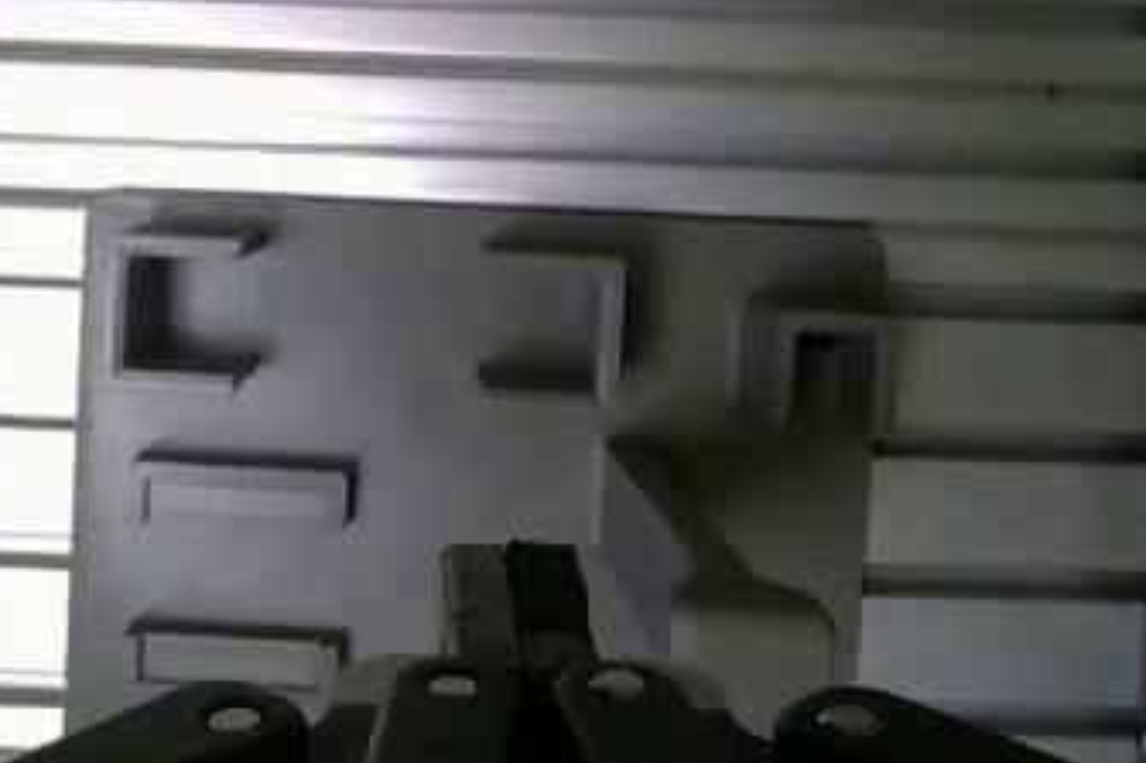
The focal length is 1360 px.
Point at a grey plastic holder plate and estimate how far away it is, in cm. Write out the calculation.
Location: (340, 388)
Edge pixels: (81, 457), (867, 489)
Size in pixels = sqrt((867 - 81)^2 + (489 - 457)^2) = 787 px
Physical size: about 21.5 cm
Depth = focal length * physical size / size in pixels = 1360 * 21.5 / 787 = 37.2 cm
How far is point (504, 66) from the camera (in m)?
0.368
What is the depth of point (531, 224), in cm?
36.7
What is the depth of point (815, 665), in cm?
23.1
